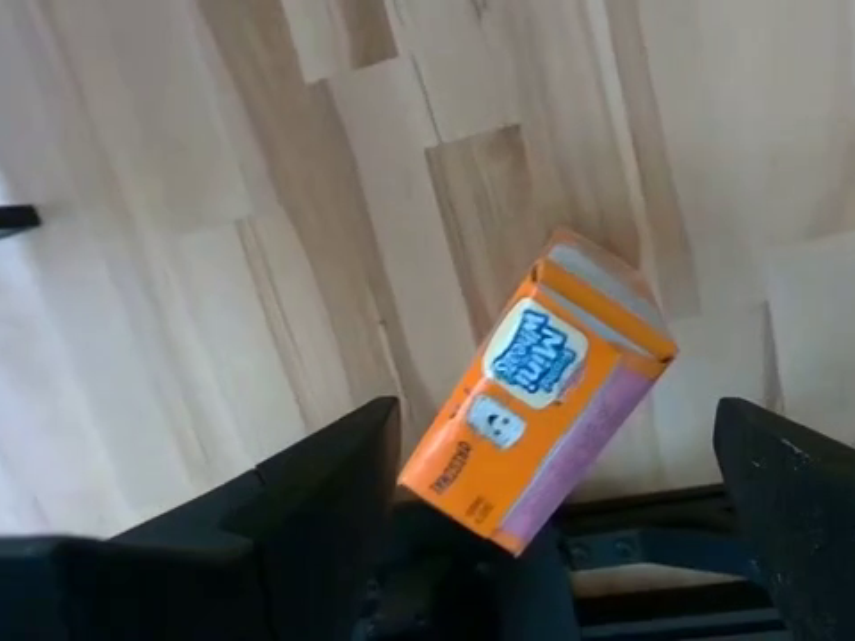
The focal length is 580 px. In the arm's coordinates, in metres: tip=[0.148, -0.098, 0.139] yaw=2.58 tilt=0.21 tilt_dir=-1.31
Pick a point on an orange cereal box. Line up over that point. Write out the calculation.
Orange cereal box: pixel (537, 419)
Going straight down, the gripper lands at: (575, 380)
Error right in the image ≈ -0.009 m
Error up in the image ≈ -0.010 m
Image right, in the arm's axes = (cos(yaw), sin(yaw)) = (cos(2.58), sin(2.58)) = (-0.846, 0.533)
Image up, in the arm's axes = (-sin(yaw), cos(yaw)) = (-0.533, -0.846)
Move = error right × image right + error up × image up = -0.009 × (-0.846, 0.533) + (-0.010) × (-0.533, -0.846) = (0.013, 0.004) m
New position = tip + move = (0.148, -0.098) + (0.013, 0.004) = (0.161, -0.094) m
Distance to move = √(0.013² + 0.004²) = 0.014 m
Lined up to begin with (within 0.02 m)? 0.014 < 0.02, so yes
